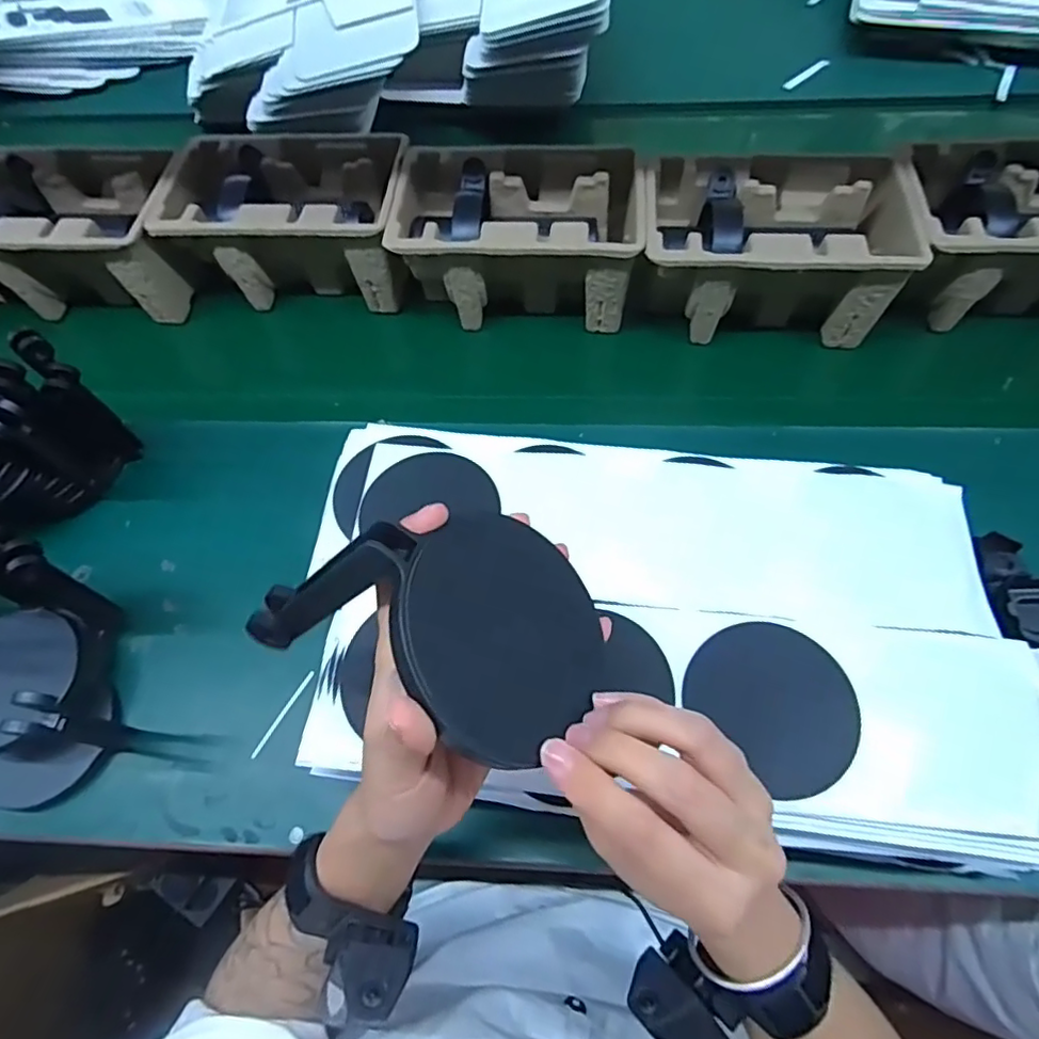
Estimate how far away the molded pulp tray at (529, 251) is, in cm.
59.2
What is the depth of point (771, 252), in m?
0.517
